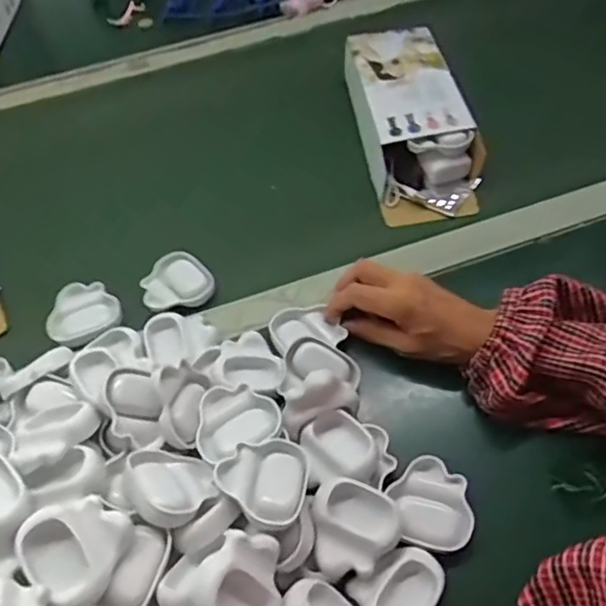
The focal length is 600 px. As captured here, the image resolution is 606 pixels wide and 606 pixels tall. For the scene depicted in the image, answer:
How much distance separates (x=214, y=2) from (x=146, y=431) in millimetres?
683

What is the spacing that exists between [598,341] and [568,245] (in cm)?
13.6

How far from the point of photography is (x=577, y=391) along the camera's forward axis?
0.443 metres

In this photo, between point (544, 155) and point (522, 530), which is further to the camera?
point (544, 155)

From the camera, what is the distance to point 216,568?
0.364 m

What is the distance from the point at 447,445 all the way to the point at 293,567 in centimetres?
32.8

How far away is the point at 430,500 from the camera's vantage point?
0.435 metres

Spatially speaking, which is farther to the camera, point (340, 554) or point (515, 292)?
point (515, 292)

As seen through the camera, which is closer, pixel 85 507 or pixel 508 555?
pixel 85 507

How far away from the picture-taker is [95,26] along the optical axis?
0.919 meters

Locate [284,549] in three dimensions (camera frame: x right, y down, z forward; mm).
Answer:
(-12, 167, 409)

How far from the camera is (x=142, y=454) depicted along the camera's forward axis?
42.5cm

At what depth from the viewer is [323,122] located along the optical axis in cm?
75.5

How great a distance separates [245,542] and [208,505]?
1.55 inches

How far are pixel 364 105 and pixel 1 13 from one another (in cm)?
58.1

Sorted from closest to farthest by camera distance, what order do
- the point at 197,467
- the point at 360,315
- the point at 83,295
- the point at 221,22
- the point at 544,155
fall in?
the point at 197,467, the point at 360,315, the point at 83,295, the point at 544,155, the point at 221,22

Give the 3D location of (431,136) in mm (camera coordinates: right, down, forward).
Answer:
(124, -161, 586)

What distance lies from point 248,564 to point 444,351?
21.6 cm

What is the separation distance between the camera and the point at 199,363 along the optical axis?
1.688 ft

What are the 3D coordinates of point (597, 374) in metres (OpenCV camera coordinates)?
(0.205, 0.050, 0.422)

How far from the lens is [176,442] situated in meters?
0.440

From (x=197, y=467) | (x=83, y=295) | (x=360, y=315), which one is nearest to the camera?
(x=197, y=467)

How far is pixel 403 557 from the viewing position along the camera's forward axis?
0.413m
